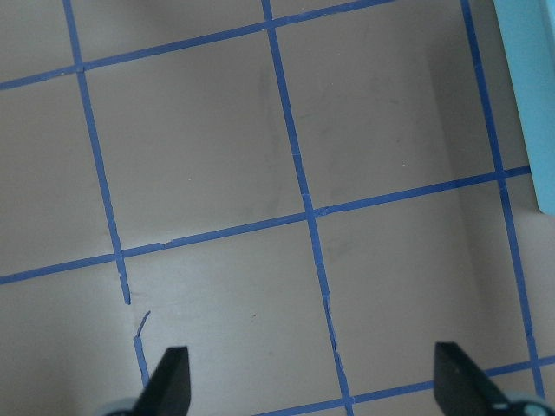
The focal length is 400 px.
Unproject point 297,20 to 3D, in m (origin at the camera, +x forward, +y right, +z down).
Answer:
(0.493, 0.018, -0.228)

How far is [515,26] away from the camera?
456 millimetres

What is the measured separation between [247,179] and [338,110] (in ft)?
0.466

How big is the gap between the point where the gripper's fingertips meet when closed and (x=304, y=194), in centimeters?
35.0

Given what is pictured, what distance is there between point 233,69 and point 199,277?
0.264 meters

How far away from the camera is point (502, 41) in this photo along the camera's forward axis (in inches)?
19.27

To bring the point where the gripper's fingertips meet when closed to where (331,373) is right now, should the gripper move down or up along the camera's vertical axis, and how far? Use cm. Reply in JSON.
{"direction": "down", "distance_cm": 15.3}

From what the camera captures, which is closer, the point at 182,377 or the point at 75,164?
the point at 182,377

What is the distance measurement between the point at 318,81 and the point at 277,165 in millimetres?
115

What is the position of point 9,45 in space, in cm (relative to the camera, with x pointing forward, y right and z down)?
(50.2, -34.6, -20.2)

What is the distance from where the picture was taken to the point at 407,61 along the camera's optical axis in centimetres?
49.2

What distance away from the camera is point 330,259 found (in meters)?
0.503

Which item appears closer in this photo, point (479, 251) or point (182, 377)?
point (182, 377)

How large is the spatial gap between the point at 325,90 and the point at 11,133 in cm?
40.0

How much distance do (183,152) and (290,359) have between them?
0.963ft

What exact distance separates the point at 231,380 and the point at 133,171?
29.4cm

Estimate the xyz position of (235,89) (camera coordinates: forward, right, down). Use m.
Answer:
(0.498, -0.059, -0.144)

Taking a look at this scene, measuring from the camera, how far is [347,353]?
1.662 ft

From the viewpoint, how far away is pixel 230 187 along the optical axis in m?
0.503

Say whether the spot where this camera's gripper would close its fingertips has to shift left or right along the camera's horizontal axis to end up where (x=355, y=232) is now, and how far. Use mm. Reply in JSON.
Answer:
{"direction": "right", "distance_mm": 81}

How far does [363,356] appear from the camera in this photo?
506 millimetres

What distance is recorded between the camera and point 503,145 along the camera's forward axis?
0.493 m

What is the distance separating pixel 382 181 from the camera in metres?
0.498

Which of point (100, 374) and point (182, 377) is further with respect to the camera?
point (100, 374)

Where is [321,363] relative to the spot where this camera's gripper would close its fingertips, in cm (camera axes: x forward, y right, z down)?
(34.8, 3.8, 14.1)
